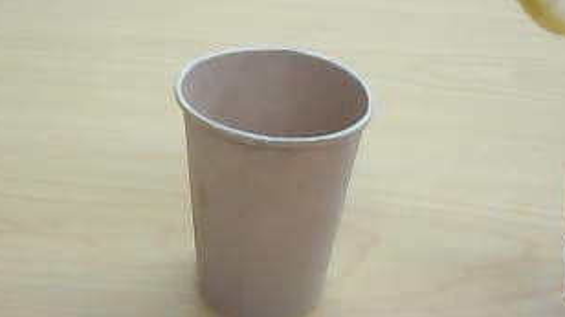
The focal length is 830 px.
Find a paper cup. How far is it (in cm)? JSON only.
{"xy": [274, 116], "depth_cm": 34.9}
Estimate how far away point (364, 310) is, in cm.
34.2
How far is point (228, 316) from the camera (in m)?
0.334
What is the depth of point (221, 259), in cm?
31.8
